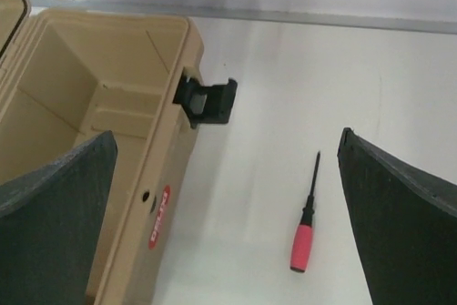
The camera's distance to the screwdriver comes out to 19.3 inches.
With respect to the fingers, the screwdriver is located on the right.
